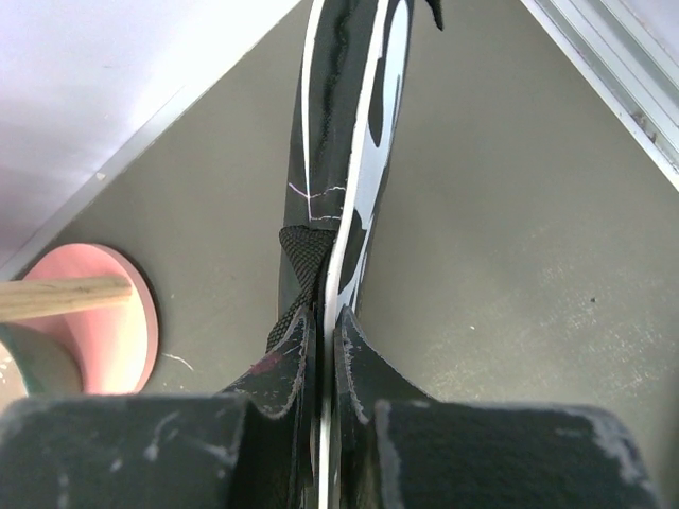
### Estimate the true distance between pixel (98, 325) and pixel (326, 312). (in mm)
375 millimeters

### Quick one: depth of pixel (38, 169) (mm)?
415 millimeters

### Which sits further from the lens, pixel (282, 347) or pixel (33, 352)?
pixel (33, 352)

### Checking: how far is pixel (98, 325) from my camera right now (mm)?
416 millimeters

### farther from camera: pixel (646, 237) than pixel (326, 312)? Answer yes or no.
yes

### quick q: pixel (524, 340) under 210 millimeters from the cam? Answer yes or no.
no

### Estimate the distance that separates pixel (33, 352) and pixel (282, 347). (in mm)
381 millimeters

